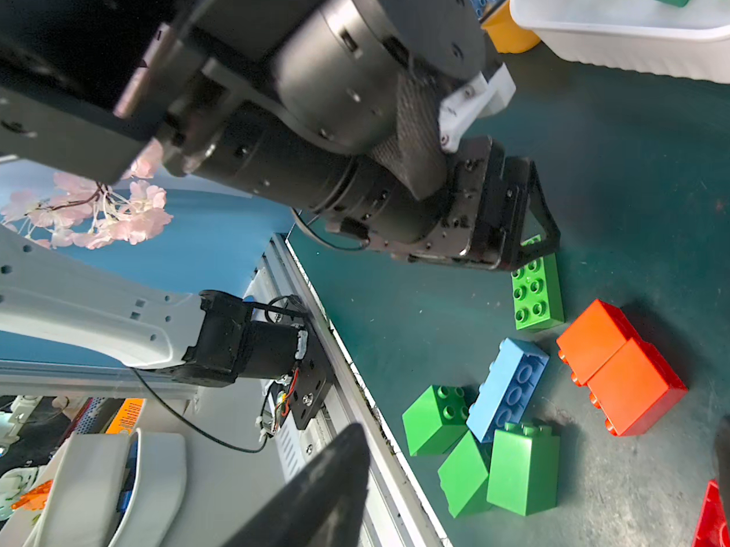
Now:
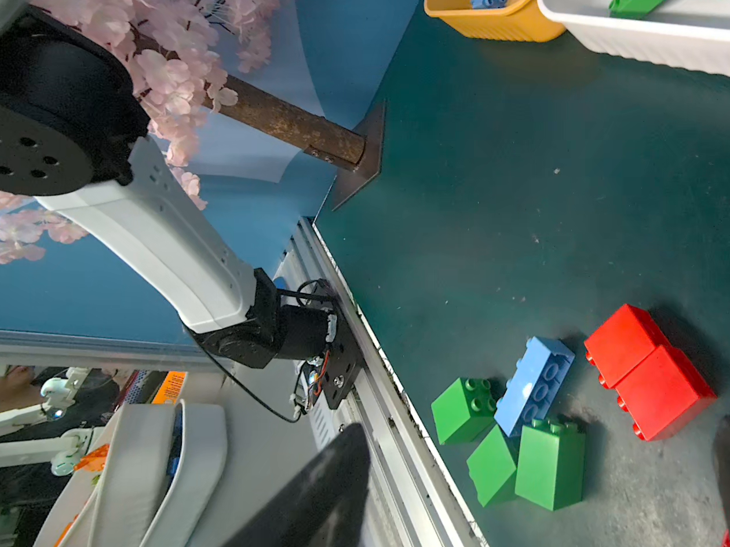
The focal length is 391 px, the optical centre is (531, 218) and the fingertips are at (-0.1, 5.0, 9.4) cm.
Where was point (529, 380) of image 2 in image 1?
[502, 383]
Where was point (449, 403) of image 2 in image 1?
[420, 412]
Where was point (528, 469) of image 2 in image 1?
[500, 474]
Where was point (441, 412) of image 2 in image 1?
[412, 422]
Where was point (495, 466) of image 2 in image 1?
[467, 474]
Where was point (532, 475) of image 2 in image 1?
[504, 480]
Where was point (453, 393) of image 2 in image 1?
[425, 402]
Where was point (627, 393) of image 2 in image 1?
[599, 389]
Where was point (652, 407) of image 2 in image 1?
[623, 402]
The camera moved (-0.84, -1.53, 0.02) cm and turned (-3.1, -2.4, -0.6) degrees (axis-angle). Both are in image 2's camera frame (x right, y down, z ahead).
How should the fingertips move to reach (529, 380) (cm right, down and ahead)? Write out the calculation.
Same point in image 1: (502, 383)
Lens distortion: small
With the camera's turn undone = (502, 383) rotated by (3.1, 2.4, 0.6) degrees = (517, 358)
Parallax in y = 358 - 380 = -22 px
Pixels from centre = 358 - 218 = 140 px
Depth = (focal length · move down - pixels from centre · move ahead) / parallax = (391 · (-1.53) - 140 · 0.02) / (-22) = (-598.23 - 2.8) / (-22) = -601.03 / (-22) = 27.3 cm
Right of the camera ≈ -0.2 cm
Down from the camera ≈ 10.6 cm
Offset = (right, down, depth) - fingertips = (-0.2, 10.6, 27.3) - (-0.1, 5.0, 9.4) = (-0.1, 5.6, 17.9) cm
Between the fingers? no
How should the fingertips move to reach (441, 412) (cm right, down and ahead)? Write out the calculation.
Same point in image 1: (412, 422)
Lens distortion: small
With the camera's turn undone = (412, 422) rotated by (3.1, 2.4, 0.6) degrees = (431, 393)
Parallax in y = 393 - 412 = -19 px
Pixels from centre = 393 - 218 = 175 px
Depth = (focal length · move down - pixels from centre · move ahead) / parallax = (391 · (-1.53) - 175 · 0.02) / (-19) = (-598.23 - 3.5) / (-19) = -601.73 / (-19) = 31.7 cm
Right of the camera ≈ -7.4 cm
Down from the camera ≈ 14.8 cm
Offset = (right, down, depth) - fingertips = (-7.4, 14.8, 31.7) - (-0.1, 5.0, 9.4) = (-7.3, 9.8, 22.3) cm
Between the fingers? no
